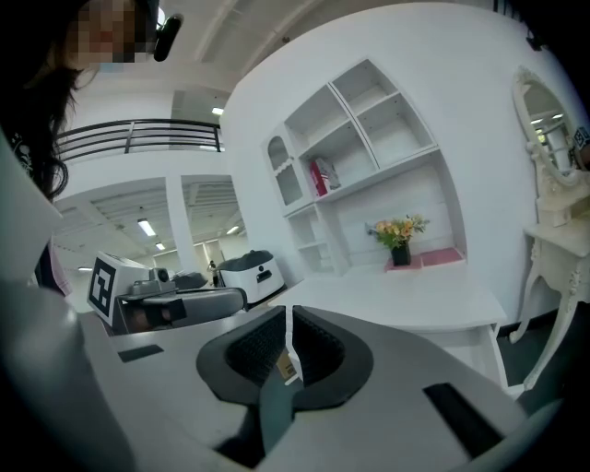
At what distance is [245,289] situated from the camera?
3.566ft

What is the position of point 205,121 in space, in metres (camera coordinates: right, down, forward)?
(-1.792, -2.320, 2.031)

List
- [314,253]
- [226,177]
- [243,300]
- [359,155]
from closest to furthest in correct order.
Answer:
1. [243,300]
2. [359,155]
3. [314,253]
4. [226,177]

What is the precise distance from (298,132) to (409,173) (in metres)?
0.845

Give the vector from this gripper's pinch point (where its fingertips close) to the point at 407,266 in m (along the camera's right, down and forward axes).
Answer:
(0.597, 0.106, 0.499)

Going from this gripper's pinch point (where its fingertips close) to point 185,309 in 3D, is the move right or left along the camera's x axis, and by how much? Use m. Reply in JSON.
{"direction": "left", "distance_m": 0.098}

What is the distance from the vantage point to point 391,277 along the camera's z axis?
609 millimetres

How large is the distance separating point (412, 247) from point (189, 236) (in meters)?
2.170

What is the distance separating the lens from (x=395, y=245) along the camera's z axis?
595 mm

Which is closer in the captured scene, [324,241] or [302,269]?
[324,241]

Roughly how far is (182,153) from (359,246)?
257.7cm

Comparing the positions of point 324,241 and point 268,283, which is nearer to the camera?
point 324,241

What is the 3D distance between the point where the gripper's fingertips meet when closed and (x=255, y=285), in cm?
113.4

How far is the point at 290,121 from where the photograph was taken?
0.856 m

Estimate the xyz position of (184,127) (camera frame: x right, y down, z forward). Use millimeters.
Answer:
(-2045, -2037, 1794)

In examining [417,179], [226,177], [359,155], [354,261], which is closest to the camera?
[417,179]

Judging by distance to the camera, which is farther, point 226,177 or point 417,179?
point 226,177

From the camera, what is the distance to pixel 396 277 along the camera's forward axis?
0.579 metres

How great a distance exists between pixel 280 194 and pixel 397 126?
91.0cm

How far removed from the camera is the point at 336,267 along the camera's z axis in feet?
2.814

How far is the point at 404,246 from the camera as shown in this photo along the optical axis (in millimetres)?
605

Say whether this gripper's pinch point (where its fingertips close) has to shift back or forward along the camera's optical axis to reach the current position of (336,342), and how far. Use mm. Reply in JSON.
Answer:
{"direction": "back", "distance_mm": 46}

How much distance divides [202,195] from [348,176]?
2.684 metres

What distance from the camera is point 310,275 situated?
3.488ft

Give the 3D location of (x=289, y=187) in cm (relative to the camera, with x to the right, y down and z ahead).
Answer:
(-3.2, -34.7, 95.3)

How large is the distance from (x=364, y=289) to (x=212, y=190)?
9.250 ft

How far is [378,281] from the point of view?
0.627 m
